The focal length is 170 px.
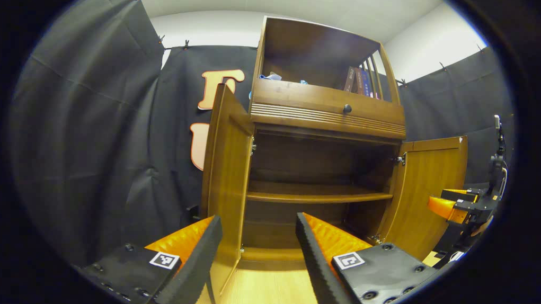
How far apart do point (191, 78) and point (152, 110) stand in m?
0.355

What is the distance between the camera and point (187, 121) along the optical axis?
922 millimetres

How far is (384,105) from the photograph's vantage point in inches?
18.36

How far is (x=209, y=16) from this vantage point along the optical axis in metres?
1.079

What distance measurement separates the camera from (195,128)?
2.988 feet

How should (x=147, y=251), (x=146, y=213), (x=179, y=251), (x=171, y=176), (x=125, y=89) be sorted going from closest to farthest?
(x=147, y=251) < (x=179, y=251) < (x=125, y=89) < (x=146, y=213) < (x=171, y=176)

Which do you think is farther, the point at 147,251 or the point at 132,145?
the point at 132,145

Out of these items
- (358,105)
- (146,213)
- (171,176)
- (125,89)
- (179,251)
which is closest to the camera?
(179,251)

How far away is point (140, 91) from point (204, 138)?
519 millimetres

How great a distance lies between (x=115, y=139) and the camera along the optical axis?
1.855 feet

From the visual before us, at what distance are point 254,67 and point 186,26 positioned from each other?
3.254ft

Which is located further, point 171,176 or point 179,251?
point 171,176

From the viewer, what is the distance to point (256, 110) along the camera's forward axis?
444mm

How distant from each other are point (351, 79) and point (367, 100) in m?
0.297

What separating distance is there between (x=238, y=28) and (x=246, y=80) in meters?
0.757

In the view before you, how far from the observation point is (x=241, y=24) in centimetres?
111.9

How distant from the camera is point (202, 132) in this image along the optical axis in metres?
0.911

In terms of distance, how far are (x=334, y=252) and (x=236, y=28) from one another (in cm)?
169.1

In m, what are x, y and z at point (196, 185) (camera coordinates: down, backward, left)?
(0.234, -0.936, 0.442)

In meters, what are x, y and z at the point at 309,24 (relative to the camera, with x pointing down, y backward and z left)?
(-0.635, -0.533, -0.195)

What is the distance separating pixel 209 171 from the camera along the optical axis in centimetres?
19.4

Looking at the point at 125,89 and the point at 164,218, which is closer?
the point at 125,89

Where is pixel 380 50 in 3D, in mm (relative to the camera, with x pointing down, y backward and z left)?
(-520, -531, -541)
